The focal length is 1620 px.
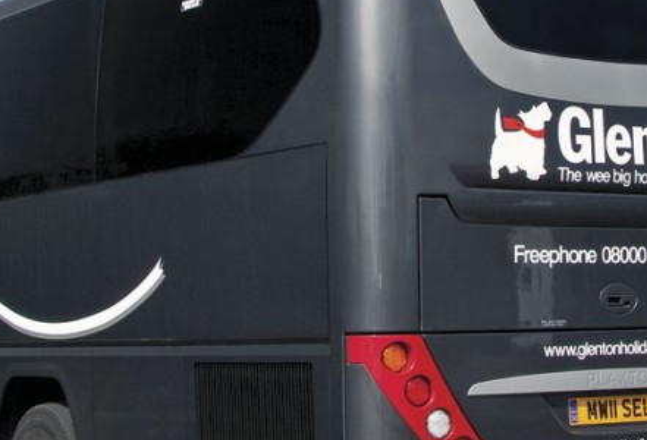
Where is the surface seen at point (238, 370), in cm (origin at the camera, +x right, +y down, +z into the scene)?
(-40, 71, 768)

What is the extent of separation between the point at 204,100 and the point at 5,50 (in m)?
2.54

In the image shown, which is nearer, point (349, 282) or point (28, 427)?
point (349, 282)

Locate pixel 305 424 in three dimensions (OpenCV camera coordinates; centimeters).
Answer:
(-8, 91, 724)

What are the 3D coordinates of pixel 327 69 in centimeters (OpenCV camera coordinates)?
(2, -67, 725)

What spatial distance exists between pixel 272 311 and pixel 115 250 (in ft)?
5.01

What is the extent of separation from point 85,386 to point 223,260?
1610 mm

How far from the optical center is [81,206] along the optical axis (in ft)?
29.6

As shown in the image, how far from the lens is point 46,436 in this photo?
9.37 m

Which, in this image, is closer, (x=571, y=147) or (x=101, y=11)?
(x=571, y=147)

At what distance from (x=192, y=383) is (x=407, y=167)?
1.73 metres

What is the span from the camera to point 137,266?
8.47 metres

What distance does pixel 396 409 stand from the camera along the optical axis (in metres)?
6.97

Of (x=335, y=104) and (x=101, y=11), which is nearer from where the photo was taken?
(x=335, y=104)

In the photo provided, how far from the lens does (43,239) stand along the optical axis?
30.8 ft

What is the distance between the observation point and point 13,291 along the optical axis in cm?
963

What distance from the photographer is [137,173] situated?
28.2 feet

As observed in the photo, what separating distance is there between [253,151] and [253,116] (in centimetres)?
18

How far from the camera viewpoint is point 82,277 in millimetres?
8961

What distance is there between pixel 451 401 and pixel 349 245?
2.67ft

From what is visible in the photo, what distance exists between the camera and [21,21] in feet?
32.9
